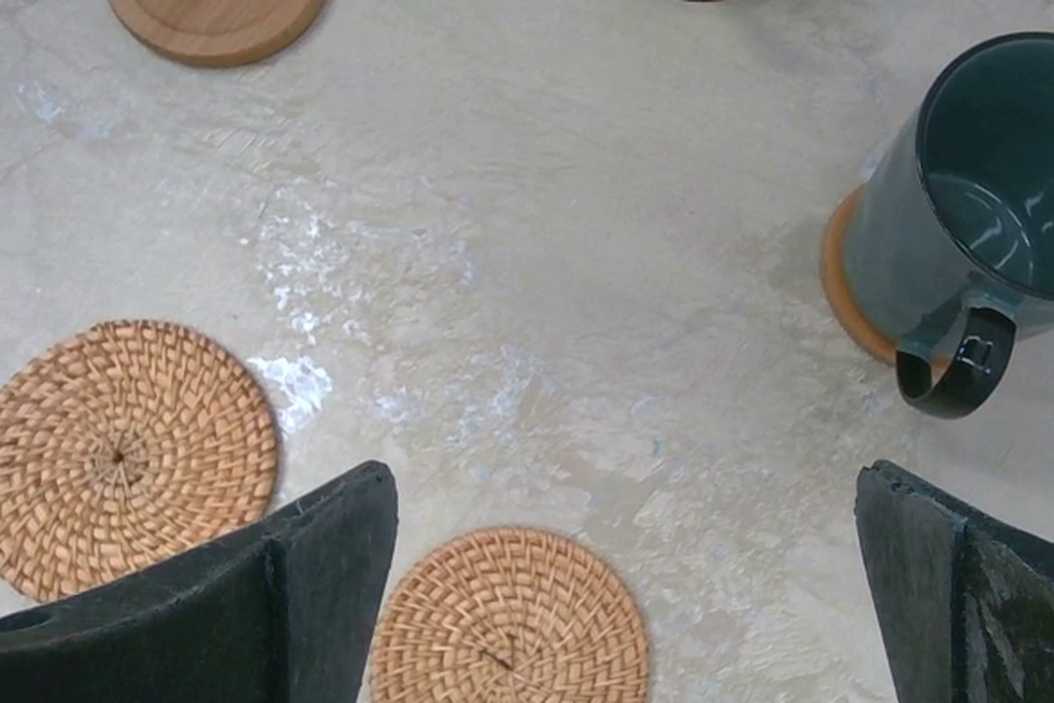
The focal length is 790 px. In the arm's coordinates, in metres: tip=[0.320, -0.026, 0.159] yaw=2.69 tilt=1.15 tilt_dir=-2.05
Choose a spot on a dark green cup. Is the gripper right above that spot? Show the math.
Dark green cup: pixel (1020, 222)
Where the gripper would land: (605, 538)
Offset right in the picture ≈ 0.166 m
Offset up in the picture ≈ 0.125 m
Picture right, in the arm's axes = (cos(yaw), sin(yaw)) = (cos(2.69), sin(2.69)) = (-0.900, 0.436)
Picture up, in the arm's axes = (-sin(yaw), cos(yaw)) = (-0.436, -0.900)
Move = offset right · picture right + offset up · picture up = 0.166 · (-0.900, 0.436) + 0.125 · (-0.436, -0.900) = (-0.204, -0.040) m
Goal = tip + move = (0.320, -0.026) + (-0.204, -0.040) = (0.116, -0.066) m
Length of the move = √((-0.204)² + (-0.040)²) = 0.208 m
Lined up (within 0.02 m)? 0.208 ≥ 0.02, so no
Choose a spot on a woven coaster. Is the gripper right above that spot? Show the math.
Woven coaster: pixel (123, 455)
Where the gripper would land: (605, 538)
Offset right in the picture ≈ -0.177 m
Offset up in the picture ≈ 0.028 m
Picture right, in the arm's axes = (cos(yaw), sin(yaw)) = (cos(2.69), sin(2.69)) = (-0.900, 0.436)
Picture up, in the arm's axes = (-sin(yaw), cos(yaw)) = (-0.436, -0.900)
Move = offset right · picture right + offset up · picture up = -0.177 · (-0.900, 0.436) + 0.028 · (-0.436, -0.900) = (0.147, -0.102) m
Goal = tip + move = (0.320, -0.026) + (0.147, -0.102) = (0.467, -0.128) m
Length of the move = √(0.147² + (-0.102)²) = 0.179 m
Lined up (within 0.02 m)? 0.179 ≥ 0.02, so no
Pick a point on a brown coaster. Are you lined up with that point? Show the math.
Brown coaster: pixel (213, 6)
Where the gripper would land: (605, 538)
Offset right in the picture ≈ -0.166 m
Offset up in the picture ≈ 0.215 m
Picture right, in the arm's axes = (cos(yaw), sin(yaw)) = (cos(2.69), sin(2.69)) = (-0.900, 0.436)
Picture up, in the arm's axes = (-sin(yaw), cos(yaw)) = (-0.436, -0.900)
Move = offset right · picture right + offset up · picture up = -0.166 · (-0.900, 0.436) + 0.215 · (-0.436, -0.900) = (0.056, -0.266) m
Goal = tip + move = (0.320, -0.026) + (0.056, -0.266) = (0.376, -0.292) m
Length of the move = √(0.056² + (-0.266)²) = 0.272 m
Lined up (within 0.02 m)? 0.272 ≥ 0.02, so no
